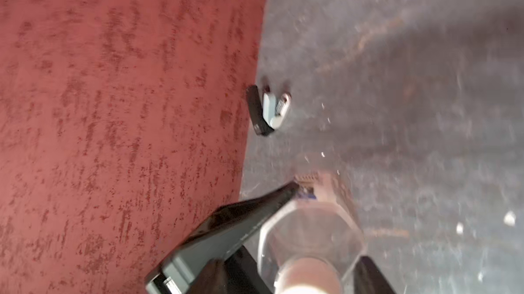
Operator: Report the distance the bottle lies ahead of the fingertips along the gripper's heading. In cm, please.
Robot: 4.4 cm or so.
Operator: side-to-side offset of the bottle from fingertips
In cm, please.
Robot: Probably 1.3 cm to the right.
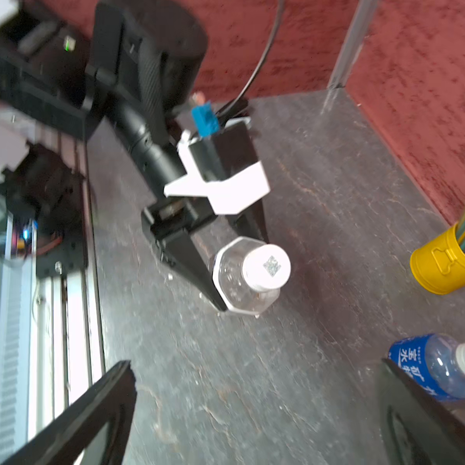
Operator: Report the distance the bottle at (447, 365) lies ahead of the fingertips along the gripper's heading. In cm, please.
Robot: 11.9 cm or so.
Operator: side-to-side offset of the bottle at (447, 365) from fingertips
In cm, please.
Robot: Probably 20.0 cm to the right.
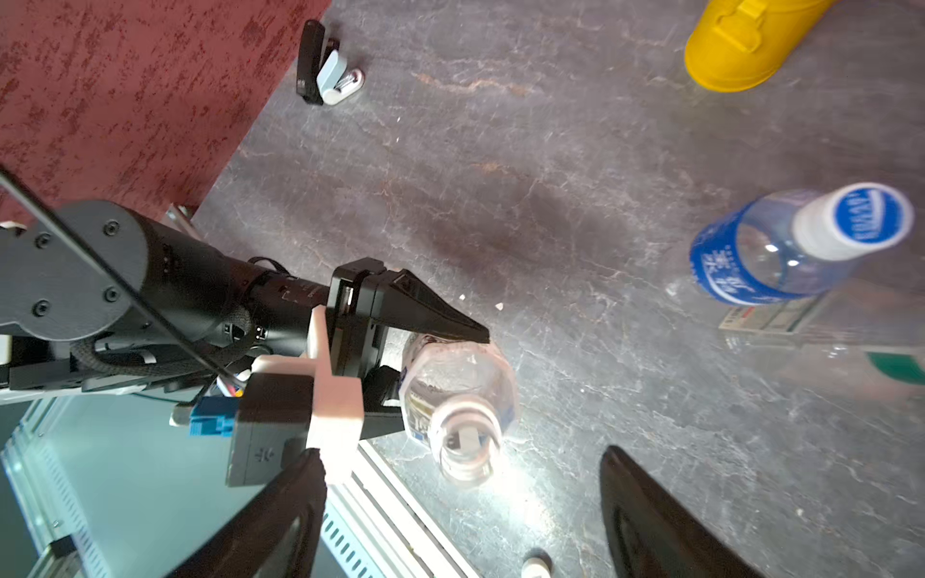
Operator: Report the distance the blue-labelled bottle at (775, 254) lies ahead of the fingertips along the gripper's heading. In cm, please.
Robot: 11.1 cm or so.
Operator: side-to-side offset of the small white cap at (830, 235) from fingertips
In cm, please.
Robot: Probably 17.4 cm to the right.
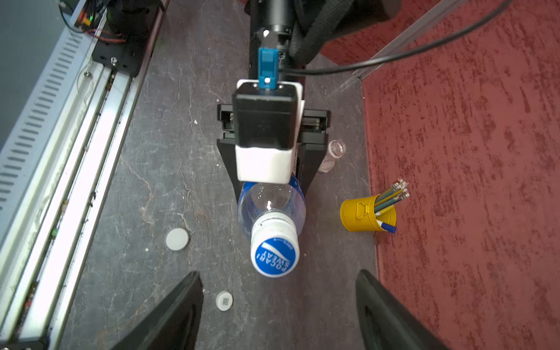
Operator: Report the distance the blue bottle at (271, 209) lies ahead of the fingertips along the gripper's heading. In cm, please.
Robot: 5.4 cm or so.
Operator: side-to-side offset of the blue bottle from fingertips
In cm, please.
Robot: Probably 0.5 cm to the left.
